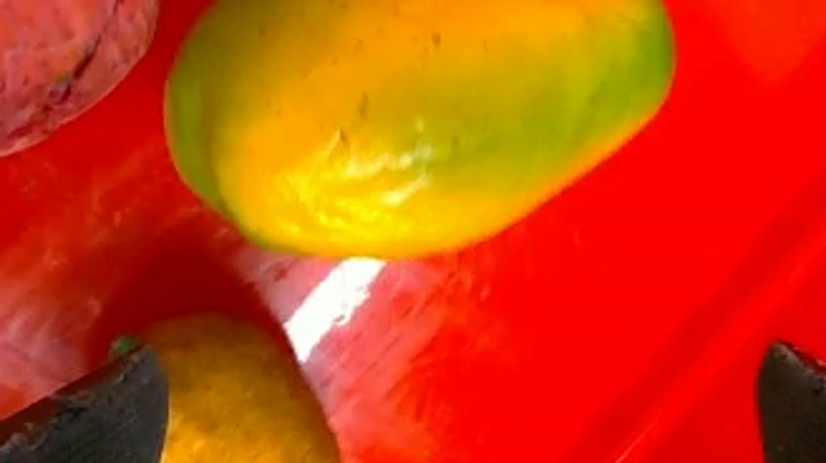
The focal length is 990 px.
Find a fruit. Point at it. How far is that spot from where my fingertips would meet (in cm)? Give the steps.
Where the fingertips would meet: at (452, 352), depth ≈ 14.9 cm
Fruit: at (386, 96), depth ≈ 17.6 cm
Ahead = object depth − fingertip depth = 17.6 − 14.9 = 2.7 cm
Right of the fingertips ≈ -1.2 cm
Down from the fingertips ≈ -4.2 cm
Distance = √(ahead² + right² + down²) = √(2.7² + (-1.2)² + (-4.2)²) = 5.1 cm
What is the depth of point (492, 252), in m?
0.267
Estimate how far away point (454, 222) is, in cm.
19.4
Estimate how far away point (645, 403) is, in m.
0.299
